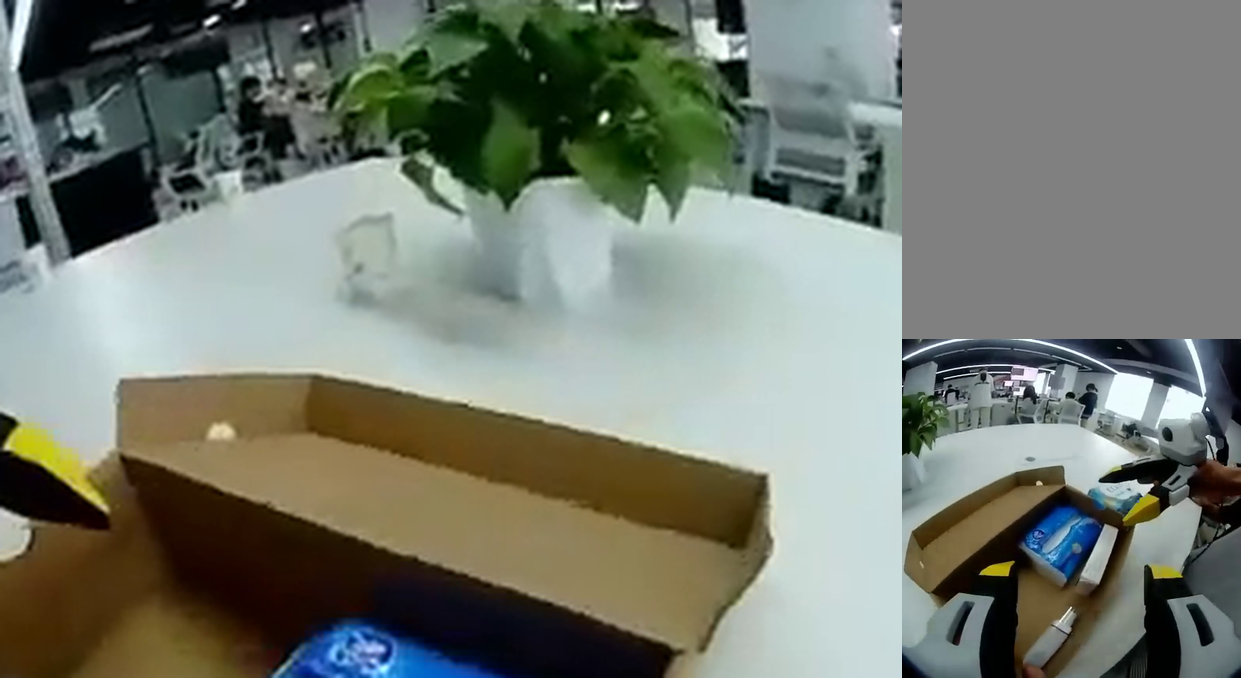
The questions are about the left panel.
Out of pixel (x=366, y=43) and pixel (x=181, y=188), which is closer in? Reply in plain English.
That would be pixel (x=181, y=188).
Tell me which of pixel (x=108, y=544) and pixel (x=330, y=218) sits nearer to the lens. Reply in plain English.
Pixel (x=108, y=544), I think.
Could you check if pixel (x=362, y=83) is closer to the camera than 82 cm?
yes
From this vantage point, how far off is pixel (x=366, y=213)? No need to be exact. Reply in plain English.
It's about 117 cm away.
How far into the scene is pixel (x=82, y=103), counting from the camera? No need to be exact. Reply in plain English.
It's 527 cm away.
